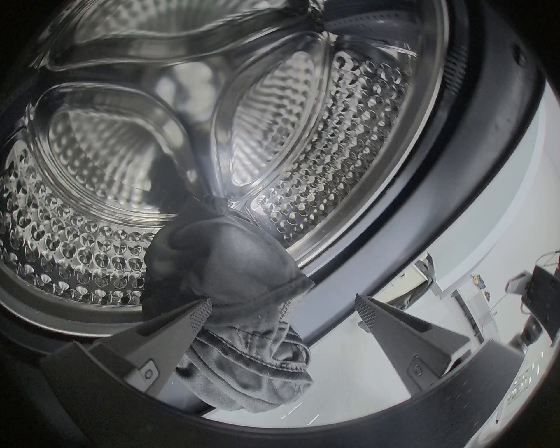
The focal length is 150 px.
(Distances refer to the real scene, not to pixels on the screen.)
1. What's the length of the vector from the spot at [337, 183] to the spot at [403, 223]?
Somewhere around 0.167 m.
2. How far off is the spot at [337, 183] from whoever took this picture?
Maybe 0.268 m.
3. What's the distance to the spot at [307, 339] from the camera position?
The camera is 0.125 m from the spot at [307, 339].
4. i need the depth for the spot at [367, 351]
Looks like 0.432 m.
